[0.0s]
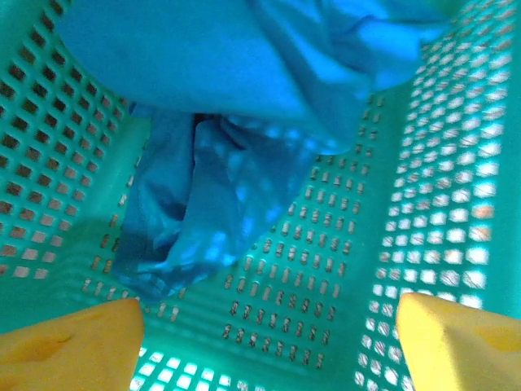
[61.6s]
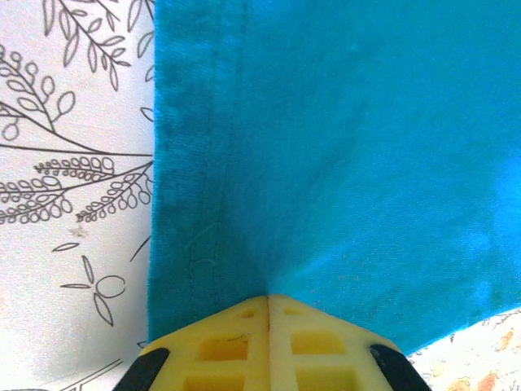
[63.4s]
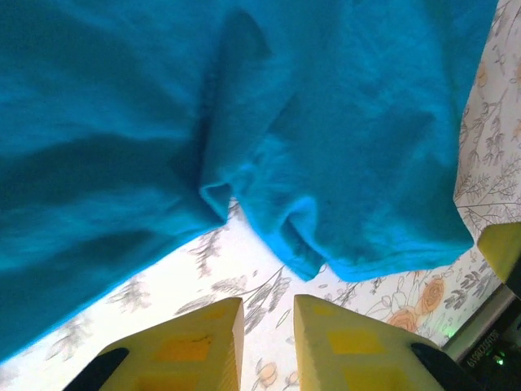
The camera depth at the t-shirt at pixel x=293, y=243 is 5.6 inches.
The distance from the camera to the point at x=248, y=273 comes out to 5.8 inches.
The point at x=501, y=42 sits 8.7 inches from the camera.
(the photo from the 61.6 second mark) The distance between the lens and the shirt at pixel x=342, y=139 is 3.9 inches.
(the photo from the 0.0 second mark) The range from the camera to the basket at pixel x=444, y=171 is 7.0 inches.
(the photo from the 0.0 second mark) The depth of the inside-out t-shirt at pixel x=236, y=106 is 6.4 inches.
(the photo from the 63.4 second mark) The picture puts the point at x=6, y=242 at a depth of 3.8 inches.
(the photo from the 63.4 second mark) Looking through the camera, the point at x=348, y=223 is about 6.2 inches away.
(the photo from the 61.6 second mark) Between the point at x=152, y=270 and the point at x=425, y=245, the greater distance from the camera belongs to the point at x=425, y=245.
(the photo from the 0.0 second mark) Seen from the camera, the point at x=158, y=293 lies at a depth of 8.1 inches.
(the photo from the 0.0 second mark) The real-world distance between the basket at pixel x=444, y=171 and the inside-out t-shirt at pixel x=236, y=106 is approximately 4.8 inches.
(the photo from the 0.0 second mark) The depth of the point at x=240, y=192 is 7.7 inches.
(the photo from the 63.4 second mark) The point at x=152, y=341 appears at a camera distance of 2.6 inches.
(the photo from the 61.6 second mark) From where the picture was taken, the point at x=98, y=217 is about 2.9 inches away.
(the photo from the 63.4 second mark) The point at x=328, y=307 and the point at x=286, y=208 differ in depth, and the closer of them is the point at x=328, y=307.
